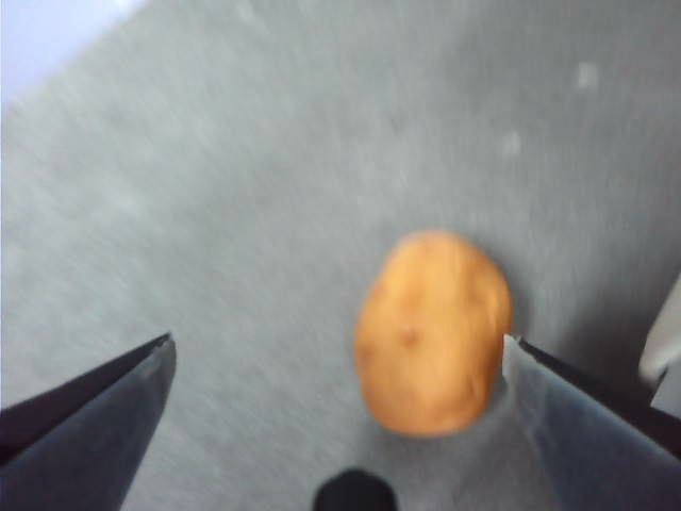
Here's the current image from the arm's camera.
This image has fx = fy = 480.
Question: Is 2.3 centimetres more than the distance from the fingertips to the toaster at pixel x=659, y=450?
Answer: I can't spot any toaster.

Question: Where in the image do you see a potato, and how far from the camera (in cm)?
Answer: x=434, y=331, 18.1 centimetres

